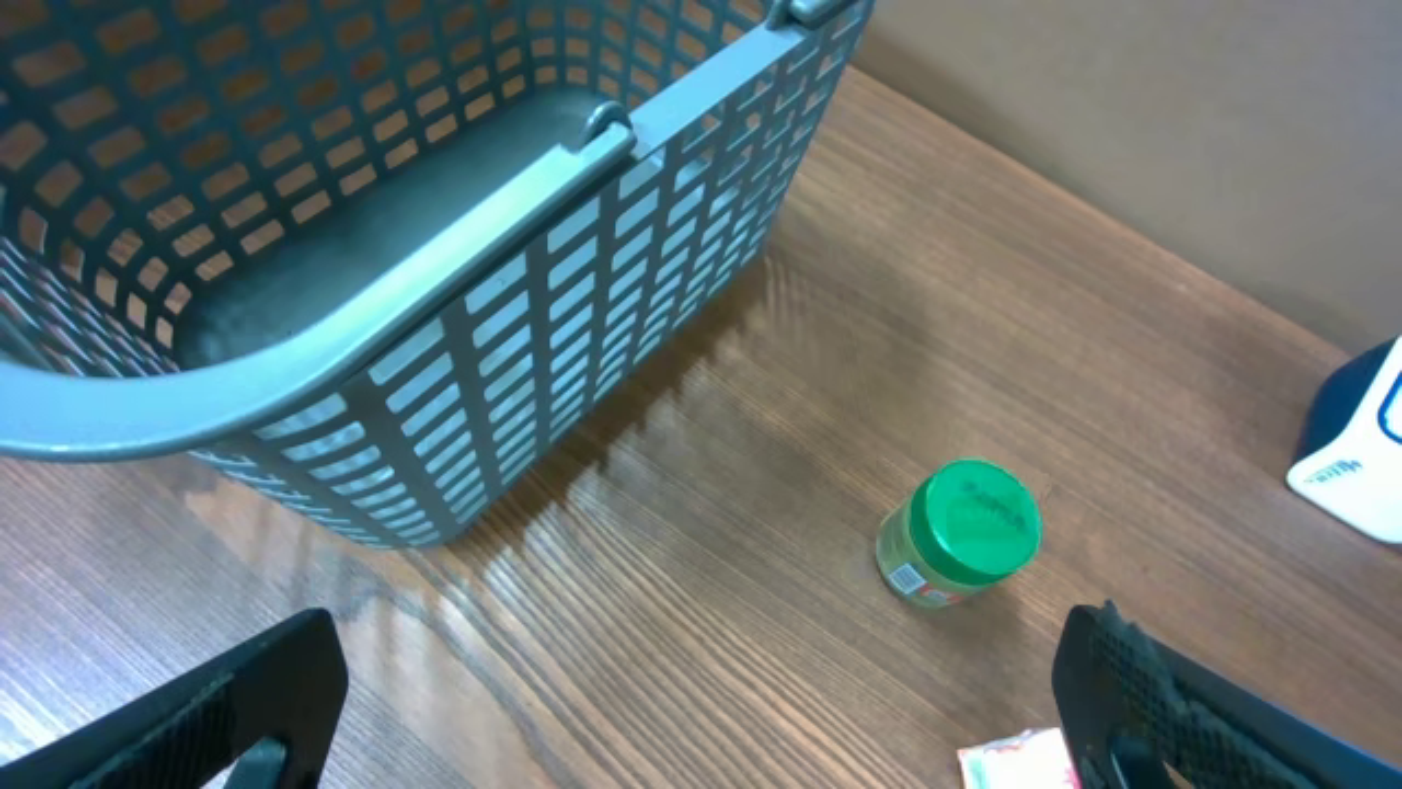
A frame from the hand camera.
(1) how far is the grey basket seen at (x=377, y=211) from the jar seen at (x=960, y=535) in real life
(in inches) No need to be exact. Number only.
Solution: 17
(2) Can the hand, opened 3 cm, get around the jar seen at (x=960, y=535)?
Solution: no
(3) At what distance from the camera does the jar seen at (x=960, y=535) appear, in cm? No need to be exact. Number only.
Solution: 37
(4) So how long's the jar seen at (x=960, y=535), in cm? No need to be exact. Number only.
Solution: 10
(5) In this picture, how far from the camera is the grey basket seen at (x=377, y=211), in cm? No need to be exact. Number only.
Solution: 51
